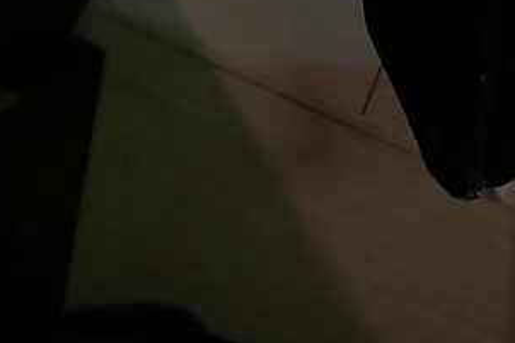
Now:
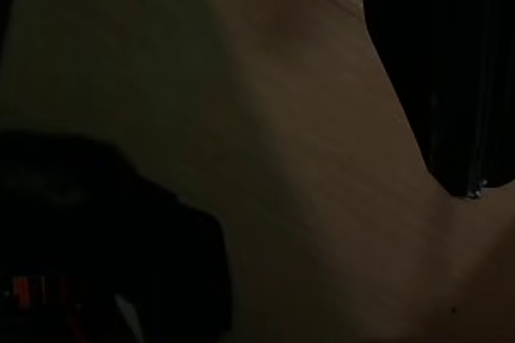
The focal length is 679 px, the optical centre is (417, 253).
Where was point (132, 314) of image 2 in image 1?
out of view
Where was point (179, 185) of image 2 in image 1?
[250, 337]
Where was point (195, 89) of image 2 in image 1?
[259, 243]
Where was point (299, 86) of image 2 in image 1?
[360, 226]
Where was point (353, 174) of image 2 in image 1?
[423, 305]
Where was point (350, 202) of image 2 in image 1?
[423, 333]
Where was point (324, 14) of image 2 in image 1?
[378, 155]
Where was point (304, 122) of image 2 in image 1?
[368, 260]
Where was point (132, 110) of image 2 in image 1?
[199, 271]
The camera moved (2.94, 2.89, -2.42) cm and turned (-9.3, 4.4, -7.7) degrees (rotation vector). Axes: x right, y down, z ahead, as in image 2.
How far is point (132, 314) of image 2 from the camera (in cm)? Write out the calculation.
Match in image 1: out of view, so can't triangulate
Depth by eye ≈ 105.3 cm
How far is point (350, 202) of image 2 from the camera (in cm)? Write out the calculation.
Match in image 1: (423, 333)
Lens distortion: small
With the camera's turn undone = (423, 333) rotated by (9.3, -4.4, 7.7) degrees = (368, 219)
Shift in x = 368 - 350 = 18 px
Pixels from centre = 368 - 417 = -49 px
Depth = (focal length · move right - pixels from centre · move ahead) / shift = (679 · 2.94 - (-49) · (-2.42)) / 18 = (1996.26 - 118.58) / 18 = 1877.68 / 18 = 104.3 cm
